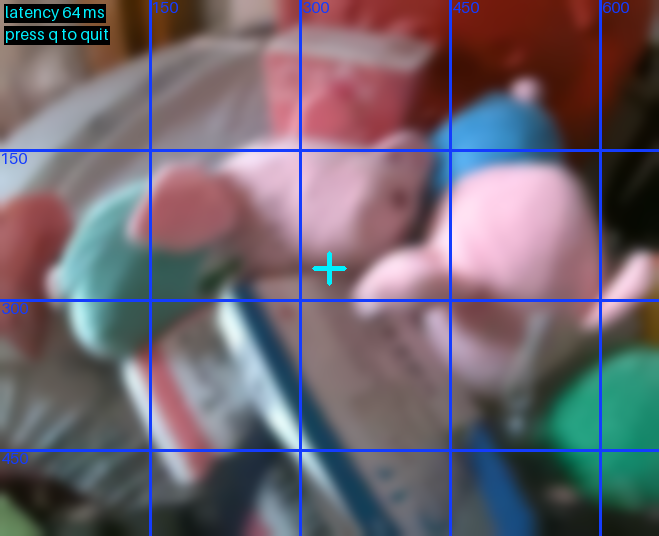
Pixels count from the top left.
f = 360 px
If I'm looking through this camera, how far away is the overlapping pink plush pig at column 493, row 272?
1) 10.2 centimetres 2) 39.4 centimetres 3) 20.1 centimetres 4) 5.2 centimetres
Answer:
1)
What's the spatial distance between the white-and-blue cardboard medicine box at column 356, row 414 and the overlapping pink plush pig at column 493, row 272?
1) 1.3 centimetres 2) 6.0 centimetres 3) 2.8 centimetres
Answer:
2)
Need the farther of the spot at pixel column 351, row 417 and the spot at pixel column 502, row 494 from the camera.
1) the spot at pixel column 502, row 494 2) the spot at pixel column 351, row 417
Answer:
2)
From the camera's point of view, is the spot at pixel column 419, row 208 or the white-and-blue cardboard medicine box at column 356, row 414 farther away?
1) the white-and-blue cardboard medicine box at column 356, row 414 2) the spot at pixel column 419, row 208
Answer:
2)
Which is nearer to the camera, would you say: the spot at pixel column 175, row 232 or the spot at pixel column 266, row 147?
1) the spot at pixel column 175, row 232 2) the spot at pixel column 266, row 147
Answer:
1)
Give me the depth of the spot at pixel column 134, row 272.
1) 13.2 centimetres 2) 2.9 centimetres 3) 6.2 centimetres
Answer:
1)
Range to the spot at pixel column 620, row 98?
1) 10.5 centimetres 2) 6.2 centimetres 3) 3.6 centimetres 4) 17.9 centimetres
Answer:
4)
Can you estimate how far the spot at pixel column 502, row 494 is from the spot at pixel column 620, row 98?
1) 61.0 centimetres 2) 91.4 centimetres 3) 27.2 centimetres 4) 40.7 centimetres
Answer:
3)
